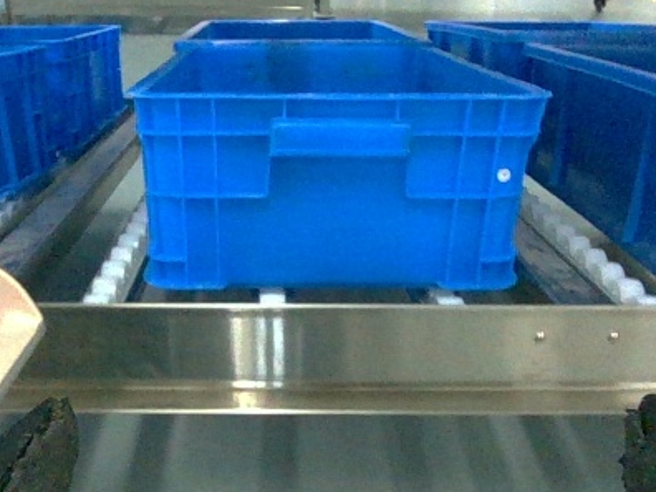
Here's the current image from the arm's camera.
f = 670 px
Input: Verify: pixel (519, 123) has smaller depth from the camera than pixel (14, 212). Return a boolean.
Output: True
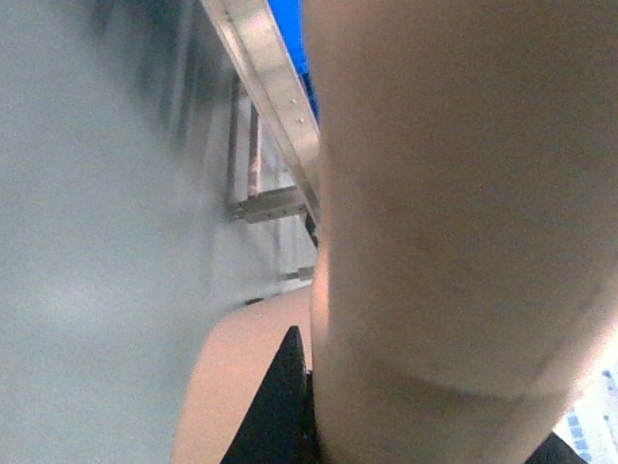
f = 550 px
Input: Verify: pixel (259, 395) has smaller depth from the camera than pixel (227, 327). Return a boolean.
Output: True
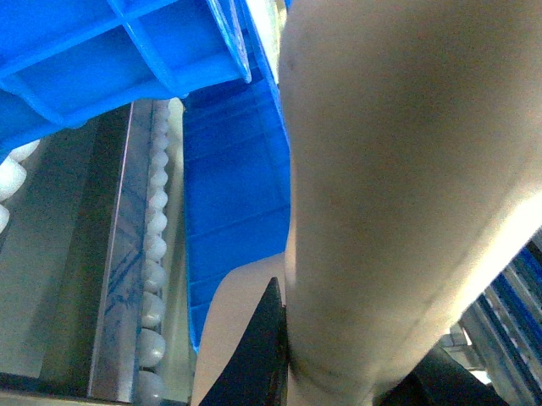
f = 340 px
Input: Verify: pixel (237, 381) has smaller depth from the camera than pixel (254, 198). Return a boolean.
Output: True
